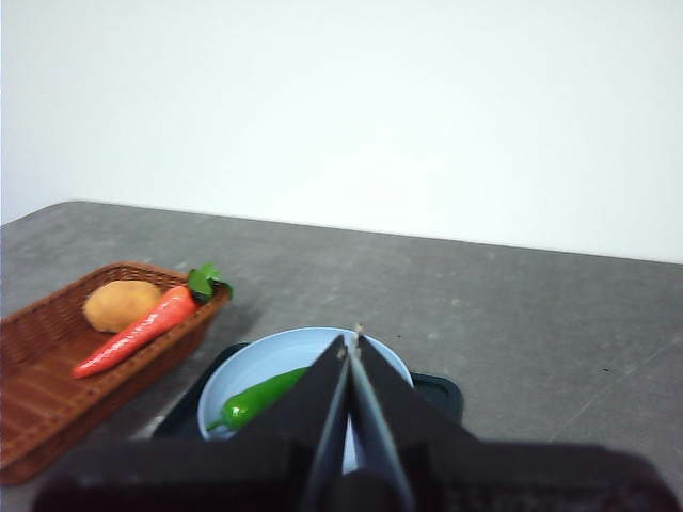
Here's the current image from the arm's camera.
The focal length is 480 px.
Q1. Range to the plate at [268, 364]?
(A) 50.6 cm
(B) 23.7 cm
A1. (A)

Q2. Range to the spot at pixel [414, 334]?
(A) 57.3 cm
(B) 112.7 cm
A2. (A)

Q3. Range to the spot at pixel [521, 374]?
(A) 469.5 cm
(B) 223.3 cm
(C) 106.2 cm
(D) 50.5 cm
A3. (D)

